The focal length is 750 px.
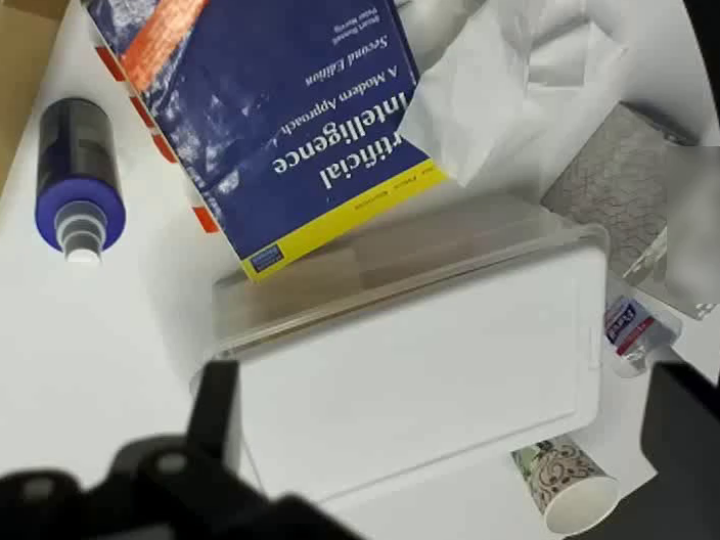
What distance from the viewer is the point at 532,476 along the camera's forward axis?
0.822 m

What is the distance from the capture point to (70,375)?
0.646 metres

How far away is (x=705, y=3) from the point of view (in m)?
1.298

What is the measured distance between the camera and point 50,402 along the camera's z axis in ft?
2.146

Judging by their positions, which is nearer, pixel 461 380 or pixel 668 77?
pixel 461 380

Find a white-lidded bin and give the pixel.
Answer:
[416,369]

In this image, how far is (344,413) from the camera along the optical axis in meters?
0.596

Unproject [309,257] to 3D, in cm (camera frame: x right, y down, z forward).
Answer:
(-4.5, -1.1, 64.9)

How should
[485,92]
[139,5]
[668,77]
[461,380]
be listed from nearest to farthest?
[139,5]
[485,92]
[461,380]
[668,77]

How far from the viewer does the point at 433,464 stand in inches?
25.92

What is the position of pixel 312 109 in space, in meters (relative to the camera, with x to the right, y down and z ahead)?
(-0.035, -0.114, 0.543)

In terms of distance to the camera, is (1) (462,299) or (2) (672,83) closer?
(1) (462,299)

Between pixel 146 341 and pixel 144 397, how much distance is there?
0.215 ft

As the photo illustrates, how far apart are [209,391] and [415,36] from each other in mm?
465

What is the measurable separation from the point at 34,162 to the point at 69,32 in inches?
3.82

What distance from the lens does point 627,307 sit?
73.1 cm

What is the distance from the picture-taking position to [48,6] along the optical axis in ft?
1.447

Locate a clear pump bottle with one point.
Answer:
(637,329)

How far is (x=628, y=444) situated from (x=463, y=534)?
22.9 cm
